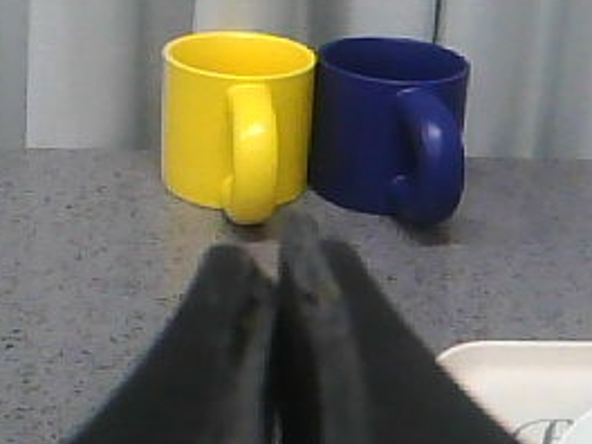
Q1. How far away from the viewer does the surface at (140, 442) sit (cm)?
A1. 8.0 centimeters

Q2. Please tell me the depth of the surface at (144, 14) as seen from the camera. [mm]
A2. 689 millimeters

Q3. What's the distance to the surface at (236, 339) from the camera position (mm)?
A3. 98 millimeters

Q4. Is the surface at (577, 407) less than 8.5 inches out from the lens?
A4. no

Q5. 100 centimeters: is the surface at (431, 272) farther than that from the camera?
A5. no

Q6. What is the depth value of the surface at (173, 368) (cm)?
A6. 9.4 centimeters

